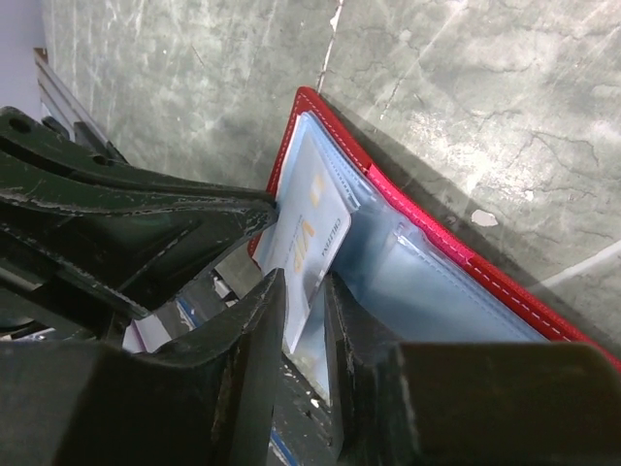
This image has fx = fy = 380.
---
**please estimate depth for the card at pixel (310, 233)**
0.157 meters

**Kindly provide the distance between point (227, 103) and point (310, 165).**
0.085 meters

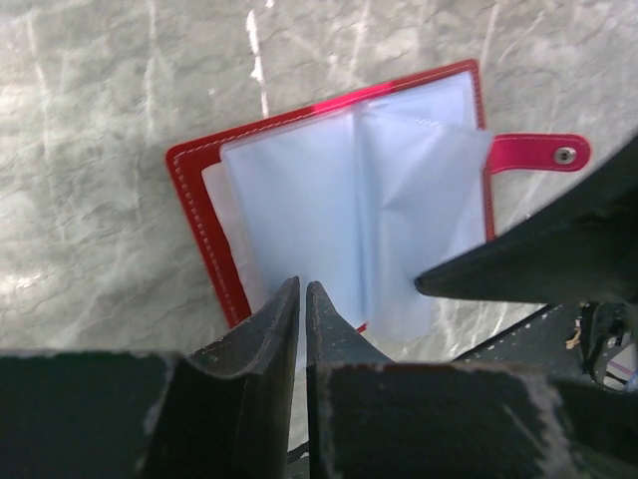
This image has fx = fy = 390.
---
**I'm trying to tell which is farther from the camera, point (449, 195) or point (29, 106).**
point (449, 195)

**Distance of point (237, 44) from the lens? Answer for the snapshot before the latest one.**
0.193 meters

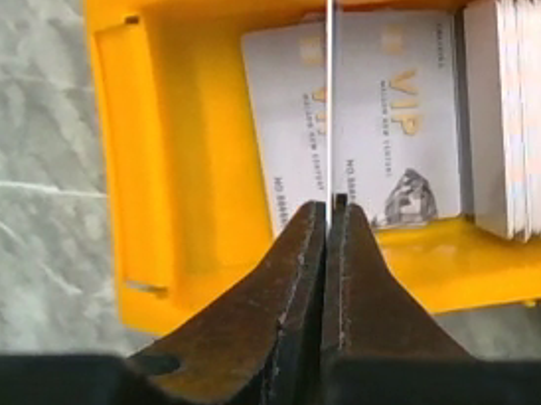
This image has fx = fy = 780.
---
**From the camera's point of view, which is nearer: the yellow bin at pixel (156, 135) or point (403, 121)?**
the yellow bin at pixel (156, 135)

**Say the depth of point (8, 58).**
0.303 meters

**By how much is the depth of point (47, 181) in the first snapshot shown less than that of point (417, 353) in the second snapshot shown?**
0.075 meters

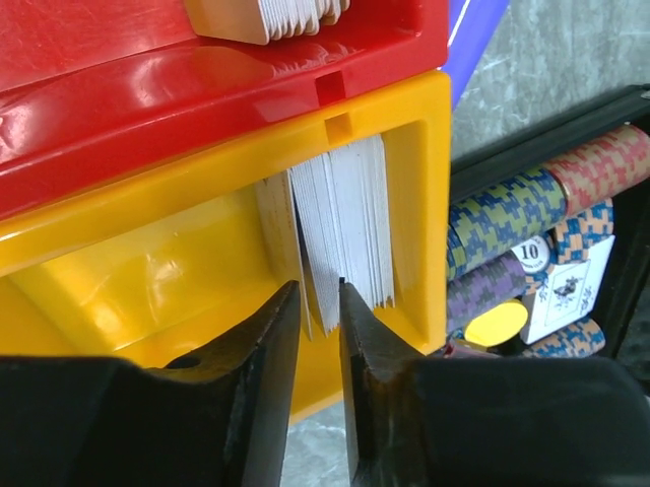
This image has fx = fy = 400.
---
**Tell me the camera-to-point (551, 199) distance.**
0.212 meters

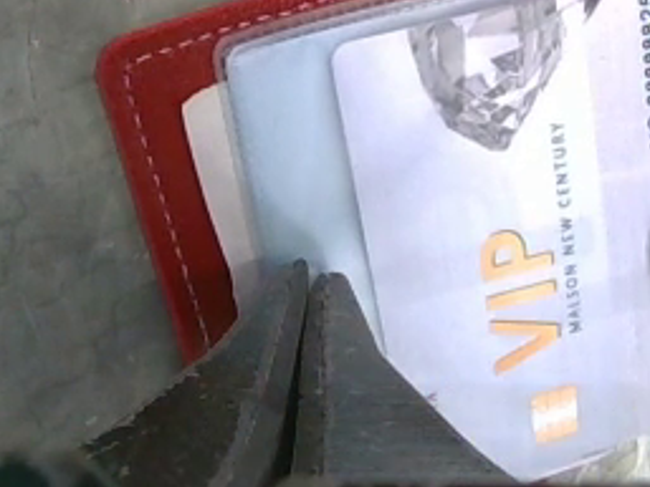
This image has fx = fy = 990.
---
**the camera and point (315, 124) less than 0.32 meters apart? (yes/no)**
yes

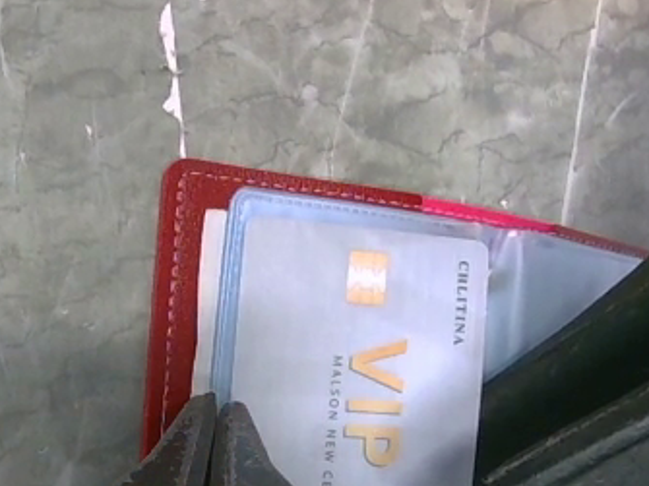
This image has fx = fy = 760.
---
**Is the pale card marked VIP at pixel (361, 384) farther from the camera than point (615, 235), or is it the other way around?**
point (615, 235)

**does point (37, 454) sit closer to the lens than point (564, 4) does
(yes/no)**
yes

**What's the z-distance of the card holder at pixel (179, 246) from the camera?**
0.150 meters

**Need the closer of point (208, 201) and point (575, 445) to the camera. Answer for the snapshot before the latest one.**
point (208, 201)

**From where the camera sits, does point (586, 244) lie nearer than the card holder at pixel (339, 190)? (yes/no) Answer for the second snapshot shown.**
yes

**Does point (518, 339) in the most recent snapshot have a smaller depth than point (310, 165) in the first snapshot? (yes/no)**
no

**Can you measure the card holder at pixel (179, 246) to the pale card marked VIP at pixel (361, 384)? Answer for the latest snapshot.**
0.047 meters

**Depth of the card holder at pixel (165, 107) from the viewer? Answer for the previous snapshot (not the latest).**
0.134 meters

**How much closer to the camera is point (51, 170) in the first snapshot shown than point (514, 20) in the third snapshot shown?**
0.103 meters

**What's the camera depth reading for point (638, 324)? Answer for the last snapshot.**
0.167 meters

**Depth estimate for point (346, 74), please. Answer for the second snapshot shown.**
0.161 meters

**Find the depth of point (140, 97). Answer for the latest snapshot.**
0.151 meters

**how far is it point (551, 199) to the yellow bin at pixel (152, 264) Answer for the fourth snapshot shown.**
0.204 meters

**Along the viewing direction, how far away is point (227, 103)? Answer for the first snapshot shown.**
0.211 meters

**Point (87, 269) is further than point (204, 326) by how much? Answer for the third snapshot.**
0.223 meters

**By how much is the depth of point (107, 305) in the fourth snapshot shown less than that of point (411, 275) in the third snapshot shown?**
0.082 meters

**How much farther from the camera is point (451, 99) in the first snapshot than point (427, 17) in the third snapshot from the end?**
0.023 meters

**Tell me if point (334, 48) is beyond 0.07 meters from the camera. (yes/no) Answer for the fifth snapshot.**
yes

